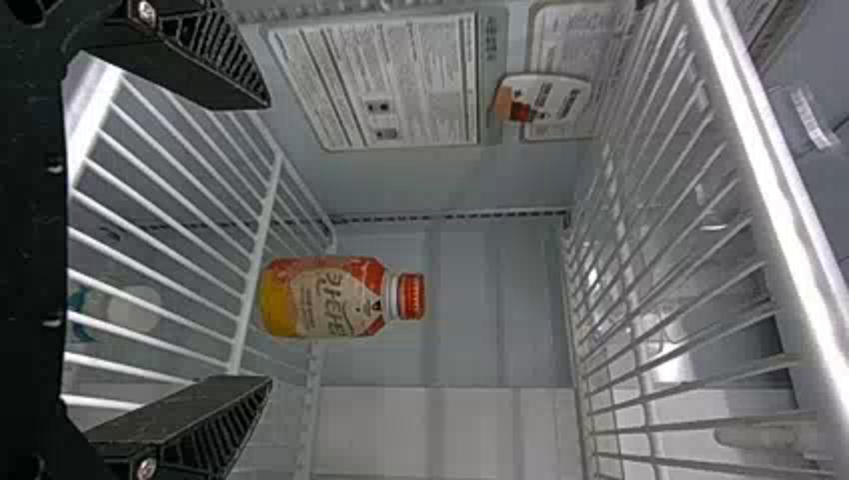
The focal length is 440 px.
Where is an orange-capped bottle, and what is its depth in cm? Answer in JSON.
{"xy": [331, 299], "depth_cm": 33.0}
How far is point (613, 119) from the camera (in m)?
0.314
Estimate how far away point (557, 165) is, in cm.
41.4
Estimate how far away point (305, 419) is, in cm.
44.0
